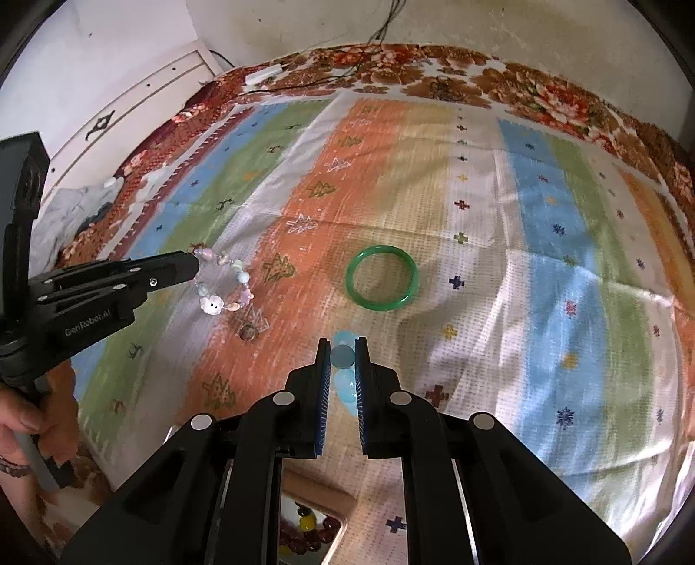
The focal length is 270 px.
Input: Range to the spot at (x=521, y=115), in inches?
Output: 17.4 inches or so.
Input: Range to the spot at (x=253, y=362), in inches?
Output: 9.4 inches or so.
Input: Range to the spot at (x=446, y=161), in inches?
Output: 14.1 inches or so.
Input: Range to the spot at (x=407, y=190), in inches?
Output: 13.0 inches or so.
Input: Range to the spot at (x=341, y=143), in inches?
Output: 16.5 inches or so.
